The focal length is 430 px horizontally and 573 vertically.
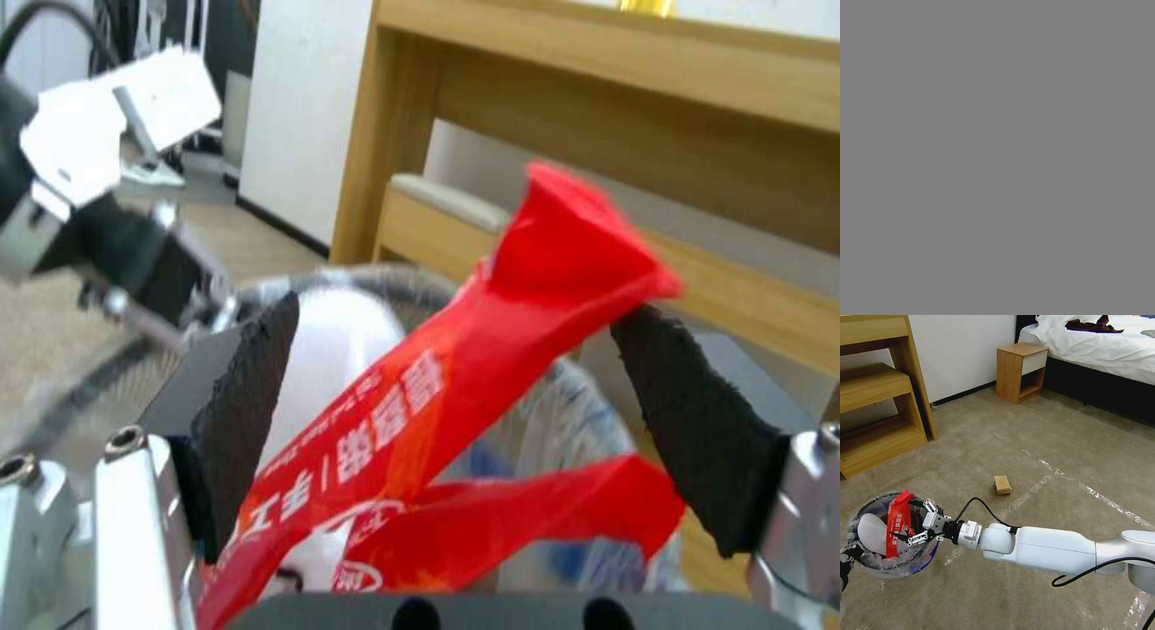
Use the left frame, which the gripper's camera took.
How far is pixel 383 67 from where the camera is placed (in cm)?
126.9

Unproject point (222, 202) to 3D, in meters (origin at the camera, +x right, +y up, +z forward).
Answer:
(-1.110, 0.475, 2.380)

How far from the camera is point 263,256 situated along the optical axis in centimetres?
182.1

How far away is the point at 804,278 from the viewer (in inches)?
42.64

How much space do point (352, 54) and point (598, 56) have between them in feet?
4.189

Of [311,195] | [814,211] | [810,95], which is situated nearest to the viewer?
[810,95]

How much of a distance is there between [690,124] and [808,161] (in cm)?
26.9

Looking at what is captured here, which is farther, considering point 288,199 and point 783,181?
point 288,199

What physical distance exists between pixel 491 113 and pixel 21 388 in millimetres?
1365

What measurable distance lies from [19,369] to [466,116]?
1.334m

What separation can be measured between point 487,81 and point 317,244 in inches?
40.17

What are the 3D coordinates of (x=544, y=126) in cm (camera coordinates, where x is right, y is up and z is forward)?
(40.4, 46.9, 140.7)

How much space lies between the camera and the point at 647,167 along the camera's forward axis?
1258 mm

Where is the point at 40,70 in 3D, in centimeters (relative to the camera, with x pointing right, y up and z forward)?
(-181.1, 87.6, 202.8)

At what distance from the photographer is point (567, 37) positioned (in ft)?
3.136

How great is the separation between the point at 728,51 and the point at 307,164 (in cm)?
173.6

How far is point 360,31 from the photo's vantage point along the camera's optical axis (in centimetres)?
186.9

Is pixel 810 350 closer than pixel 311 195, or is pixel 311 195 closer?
pixel 810 350

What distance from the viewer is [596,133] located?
132.2 centimetres

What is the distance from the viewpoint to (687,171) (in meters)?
1.202

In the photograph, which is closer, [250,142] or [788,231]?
[788,231]

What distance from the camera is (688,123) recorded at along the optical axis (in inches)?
46.63

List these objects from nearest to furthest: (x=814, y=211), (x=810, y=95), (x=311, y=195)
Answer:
(x=810, y=95) < (x=814, y=211) < (x=311, y=195)
